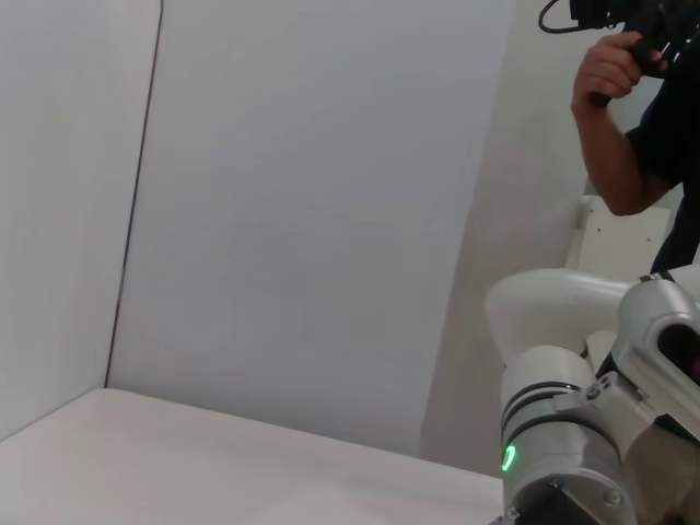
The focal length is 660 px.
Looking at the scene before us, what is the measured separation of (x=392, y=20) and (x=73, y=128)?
352 mm

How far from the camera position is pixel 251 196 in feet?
2.515

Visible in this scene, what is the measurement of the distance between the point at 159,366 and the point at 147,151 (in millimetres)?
255

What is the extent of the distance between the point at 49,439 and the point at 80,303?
0.143m

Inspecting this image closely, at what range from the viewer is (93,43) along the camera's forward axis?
2.057 ft

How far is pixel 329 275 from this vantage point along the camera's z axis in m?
0.774

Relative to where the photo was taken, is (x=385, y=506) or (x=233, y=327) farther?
(x=233, y=327)

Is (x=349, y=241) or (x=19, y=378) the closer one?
(x=19, y=378)

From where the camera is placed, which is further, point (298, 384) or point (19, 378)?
point (298, 384)

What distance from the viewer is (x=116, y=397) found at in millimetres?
768

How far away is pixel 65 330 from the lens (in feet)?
2.257

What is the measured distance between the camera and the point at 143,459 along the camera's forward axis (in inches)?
24.84

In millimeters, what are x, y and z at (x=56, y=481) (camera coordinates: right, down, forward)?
(-240, 182, 564)

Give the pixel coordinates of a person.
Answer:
(609,73)

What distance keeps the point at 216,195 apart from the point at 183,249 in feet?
0.247

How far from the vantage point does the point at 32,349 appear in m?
0.635

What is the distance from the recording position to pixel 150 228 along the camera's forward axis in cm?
77.7

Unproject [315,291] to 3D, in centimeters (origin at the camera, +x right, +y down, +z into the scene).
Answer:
(-3.2, 3.1, 77.7)
